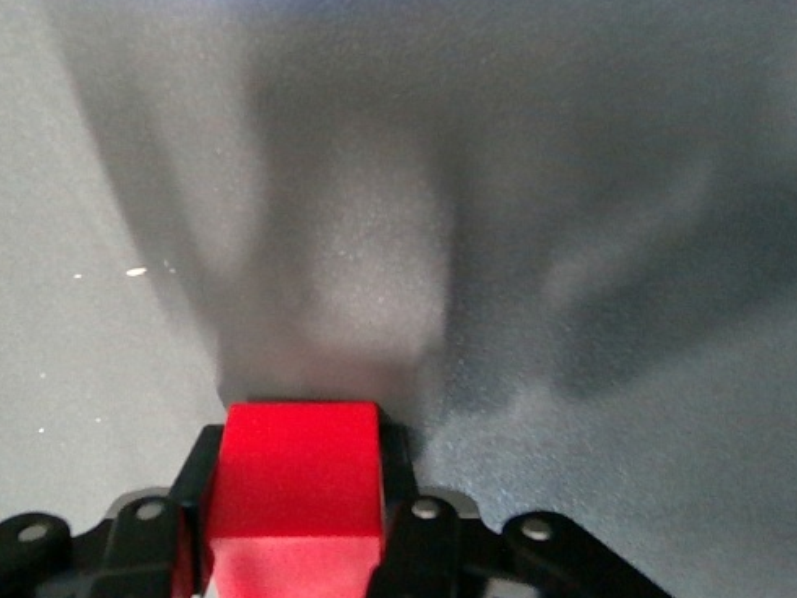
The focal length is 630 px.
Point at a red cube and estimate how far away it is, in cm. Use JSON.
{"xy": [296, 514], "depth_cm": 12.0}
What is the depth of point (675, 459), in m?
0.135
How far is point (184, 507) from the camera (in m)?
0.123
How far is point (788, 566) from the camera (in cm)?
14.9
